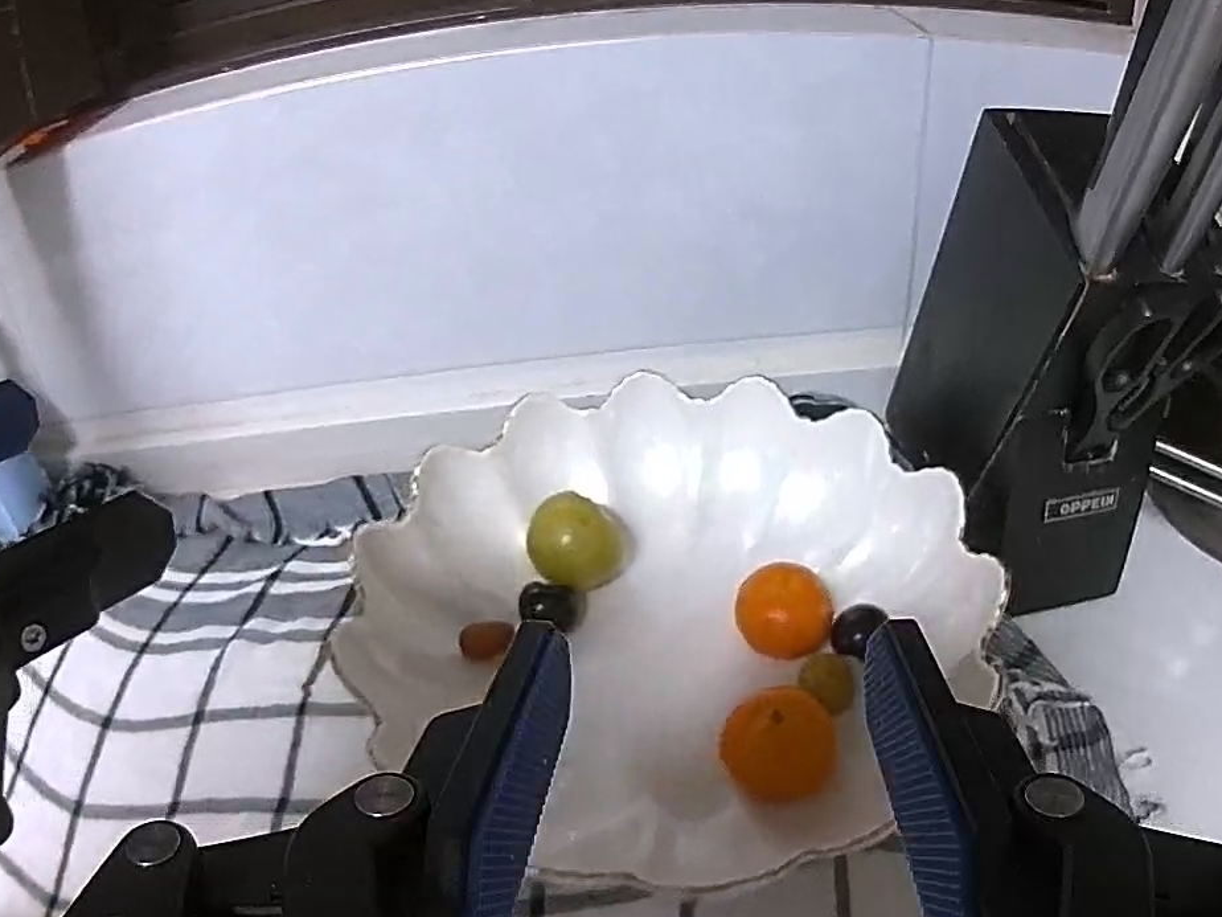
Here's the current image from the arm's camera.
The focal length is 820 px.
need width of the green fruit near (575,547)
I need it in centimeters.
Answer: 4.8 cm
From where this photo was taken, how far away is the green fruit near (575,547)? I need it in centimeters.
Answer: 37.9 cm
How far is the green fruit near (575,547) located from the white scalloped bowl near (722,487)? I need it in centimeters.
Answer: 9.3 cm
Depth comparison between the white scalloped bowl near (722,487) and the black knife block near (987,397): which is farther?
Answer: The white scalloped bowl
